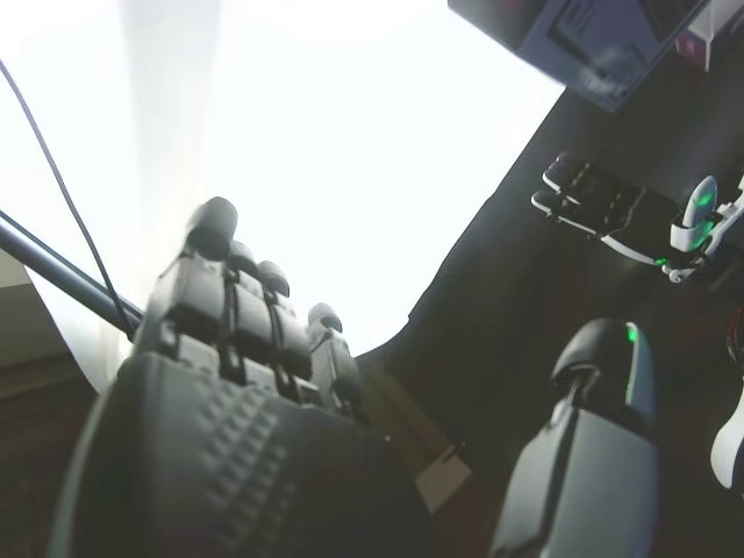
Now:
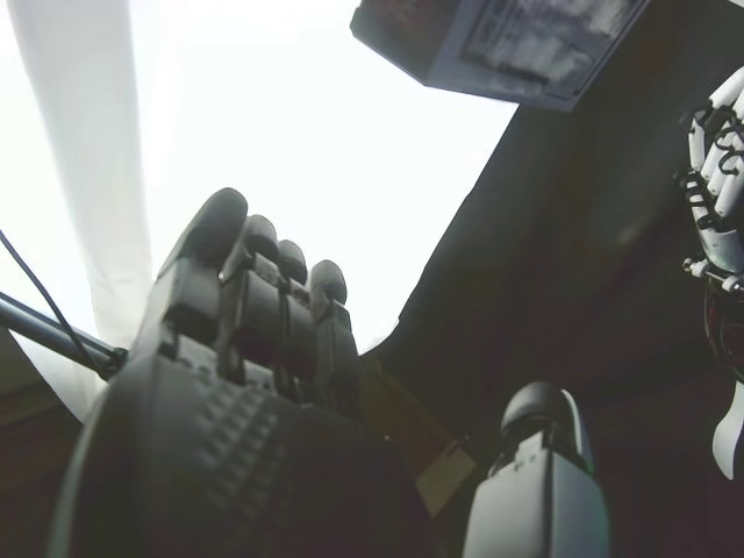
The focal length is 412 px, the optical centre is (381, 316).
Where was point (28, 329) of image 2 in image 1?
[75, 289]
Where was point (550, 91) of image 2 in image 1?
[605, 85]
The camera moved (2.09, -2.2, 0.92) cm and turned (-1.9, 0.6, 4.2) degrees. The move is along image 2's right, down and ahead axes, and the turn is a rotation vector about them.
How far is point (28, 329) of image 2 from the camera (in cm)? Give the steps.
Match in image 1: (75, 289)
Lens distortion: too large to triangulate
Depth by eye ≈ 27.7 cm
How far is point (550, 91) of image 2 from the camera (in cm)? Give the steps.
Match in image 1: (605, 85)
Lens distortion: too large to triangulate
Depth by eye ≈ 16.0 cm
